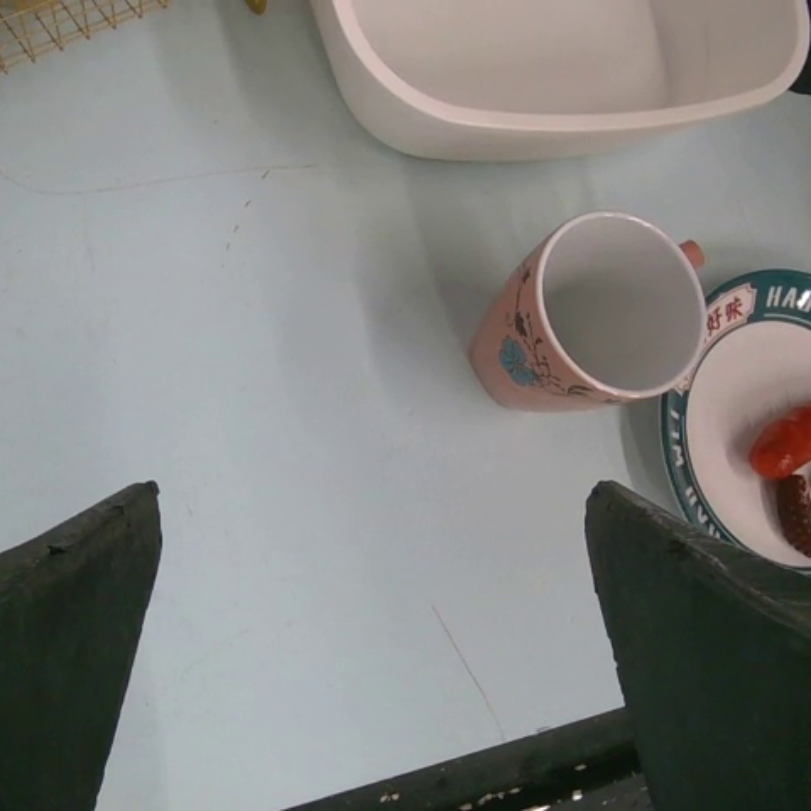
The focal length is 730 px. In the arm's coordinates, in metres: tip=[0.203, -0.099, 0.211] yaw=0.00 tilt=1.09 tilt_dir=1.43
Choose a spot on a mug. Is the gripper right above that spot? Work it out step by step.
Mug: at (592, 330)
Where the gripper would land: (265, 530)
Offset right in the image ≈ 0.161 m
Offset up in the image ≈ 0.101 m
Image right, in the arm's axes = (cos(yaw), sin(yaw)) = (cos(0.00), sin(0.00)) = (1.000, 0.000)
Image up, in the arm's axes = (-sin(yaw), cos(yaw)) = (0.000, 1.000)
Move = offset right * image right + offset up * image up = 0.161 * (1.000, 0.000) + 0.101 * (0.000, 1.000) = (0.161, 0.101) m
Target = tip + move = (0.203, -0.099) + (0.161, 0.101) = (0.364, 0.002) m
Length of the move = sqrt(0.161^2 + 0.101^2) = 0.190 m
Lined up (within 0.02 m)? 0.190 >= 0.02, so no
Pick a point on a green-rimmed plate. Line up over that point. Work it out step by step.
Green-rimmed plate: at (800, 345)
Where the gripper would land: (265, 530)
Offset right in the image ≈ 0.325 m
Offset up in the image ≈ 0.112 m
Image right, in the arm's axes = (cos(yaw), sin(yaw)) = (cos(0.00), sin(0.00)) = (1.000, 0.000)
Image up, in the arm's axes = (-sin(yaw), cos(yaw)) = (0.000, 1.000)
Move = offset right * image right + offset up * image up = 0.325 * (1.000, 0.000) + 0.112 * (0.000, 1.000) = (0.325, 0.112) m
Target = tip + move = (0.203, -0.099) + (0.325, 0.112) = (0.528, 0.013) m
Length of the move = sqrt(0.325^2 + 0.112^2) = 0.344 m
Lined up already (within 0.02 m)? 0.344 >= 0.02, so no
